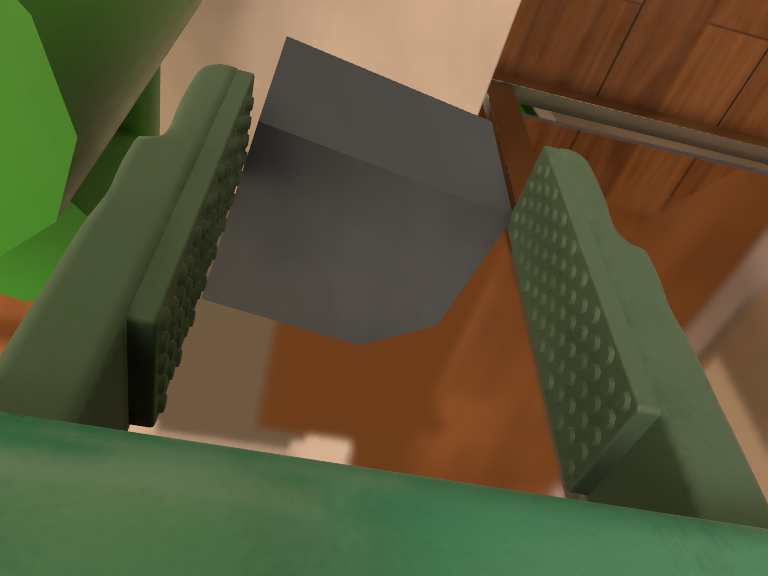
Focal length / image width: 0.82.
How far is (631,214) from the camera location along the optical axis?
102.7 centimetres

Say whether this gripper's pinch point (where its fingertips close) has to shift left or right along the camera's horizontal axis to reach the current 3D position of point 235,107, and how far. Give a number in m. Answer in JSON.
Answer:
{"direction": "left", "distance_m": 0.028}

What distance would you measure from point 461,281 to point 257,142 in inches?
2.36

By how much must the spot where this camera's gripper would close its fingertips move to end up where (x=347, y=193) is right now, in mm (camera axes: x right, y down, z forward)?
(-10, 13, -2)

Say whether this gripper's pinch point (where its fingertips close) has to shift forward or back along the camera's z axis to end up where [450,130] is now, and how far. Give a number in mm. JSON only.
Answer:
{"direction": "forward", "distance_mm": 20}

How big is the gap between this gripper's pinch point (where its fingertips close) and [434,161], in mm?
12

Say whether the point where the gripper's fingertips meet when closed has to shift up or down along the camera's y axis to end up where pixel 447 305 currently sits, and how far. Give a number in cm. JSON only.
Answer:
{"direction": "down", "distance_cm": 3.8}

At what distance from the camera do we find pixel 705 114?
1326 millimetres

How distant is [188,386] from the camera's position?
57.9 centimetres

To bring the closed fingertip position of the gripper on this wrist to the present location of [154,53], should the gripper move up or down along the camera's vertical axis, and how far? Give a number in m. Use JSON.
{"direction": "up", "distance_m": 0.042}

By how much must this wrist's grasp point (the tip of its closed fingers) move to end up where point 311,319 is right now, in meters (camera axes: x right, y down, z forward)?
(-0.021, 0.042, 0.026)

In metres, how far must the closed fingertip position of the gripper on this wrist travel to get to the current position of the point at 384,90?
0.027

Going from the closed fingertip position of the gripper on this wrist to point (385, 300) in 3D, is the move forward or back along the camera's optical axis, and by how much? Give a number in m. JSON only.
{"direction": "forward", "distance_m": 0.021}

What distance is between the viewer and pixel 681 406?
83 mm

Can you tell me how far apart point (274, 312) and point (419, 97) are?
69mm

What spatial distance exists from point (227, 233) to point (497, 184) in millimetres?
66

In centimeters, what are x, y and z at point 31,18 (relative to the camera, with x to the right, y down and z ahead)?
(-7.0, -5.4, 12.5)

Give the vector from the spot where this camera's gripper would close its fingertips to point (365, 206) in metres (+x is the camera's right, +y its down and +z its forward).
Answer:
(-0.006, 0.015, 0.001)

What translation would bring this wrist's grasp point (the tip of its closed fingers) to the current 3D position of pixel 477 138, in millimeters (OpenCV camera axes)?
(23, -5, 24)

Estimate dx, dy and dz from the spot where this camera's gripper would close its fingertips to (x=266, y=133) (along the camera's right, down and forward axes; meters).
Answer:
(-0.026, 0.002, -0.012)
